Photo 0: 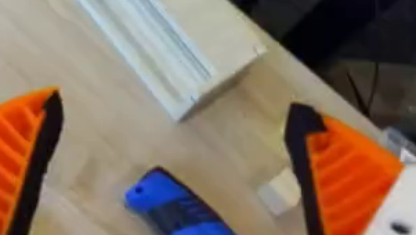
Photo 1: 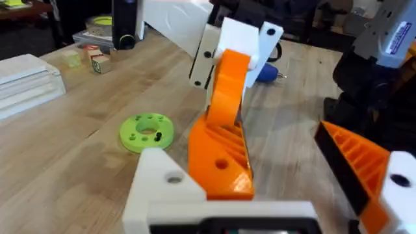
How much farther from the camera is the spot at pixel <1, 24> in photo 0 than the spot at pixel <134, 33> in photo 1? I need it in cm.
14.1
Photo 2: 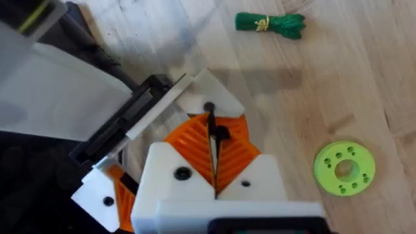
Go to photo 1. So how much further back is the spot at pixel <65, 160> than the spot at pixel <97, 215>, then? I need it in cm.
6.1
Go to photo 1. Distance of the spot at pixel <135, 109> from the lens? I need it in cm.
46.5
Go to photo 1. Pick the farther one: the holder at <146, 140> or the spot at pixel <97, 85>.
spot at pixel <97, 85>
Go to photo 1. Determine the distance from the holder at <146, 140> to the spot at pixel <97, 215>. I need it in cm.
12.9
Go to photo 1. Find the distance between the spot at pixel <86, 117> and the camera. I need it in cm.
43.0
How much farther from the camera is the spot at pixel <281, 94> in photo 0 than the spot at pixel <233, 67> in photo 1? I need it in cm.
42.3
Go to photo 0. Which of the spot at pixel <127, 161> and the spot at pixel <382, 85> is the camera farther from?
spot at pixel <382, 85>
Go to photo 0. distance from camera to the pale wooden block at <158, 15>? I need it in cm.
48.6
